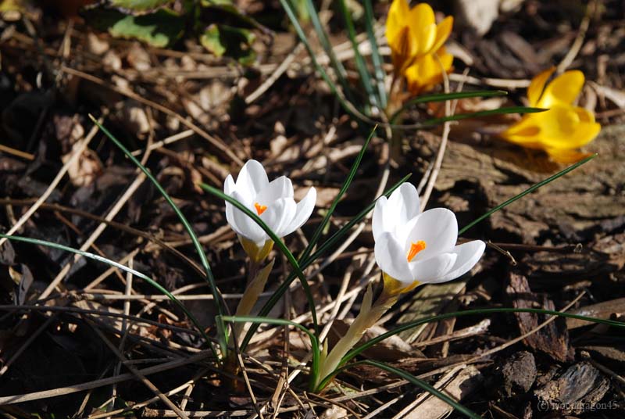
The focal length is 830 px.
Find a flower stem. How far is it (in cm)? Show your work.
Position in the image: (354, 333)
Edges: (313, 389), (387, 291)
Size in pixels = √((387 - 313)² + (389 - 291)²) = 123 px
Physical size ≈ 3.9 cm
Depth = focal length × physical size / size in pixels = 830 × 3.9 / 123 = 26.3 cm
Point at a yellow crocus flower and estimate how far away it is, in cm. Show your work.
Position in the image: (555, 119)
Edges: (551, 157), (562, 73)
Size in pixels = √((562 - 551)² + (157 - 73)²) = 85 px
Physical size ≈ 3.7 cm
Depth = focal length × physical size / size in pixels = 830 × 3.7 / 85 = 36.1 cm
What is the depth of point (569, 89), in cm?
37.1
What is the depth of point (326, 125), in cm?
41.2
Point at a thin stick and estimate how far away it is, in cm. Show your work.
Position in the image: (162, 109)
Edges: (64, 66), (242, 161)
Size in pixels = √((242 - 64)² + (161 - 66)²) = 202 px
Physical size ≈ 9.1 cm
Depth = focal length × physical size / size in pixels = 830 × 9.1 / 202 = 37.4 cm
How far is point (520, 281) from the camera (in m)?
0.321
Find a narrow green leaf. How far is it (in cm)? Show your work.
Position in the image: (185, 224)
Edges: (91, 116), (225, 351)
Size in pixels = √((225 - 91)² + (351 - 116)²) = 271 px
Physical size ≈ 8.6 cm
Depth = focal length × physical size / size in pixels = 830 × 8.6 / 271 = 26.3 cm
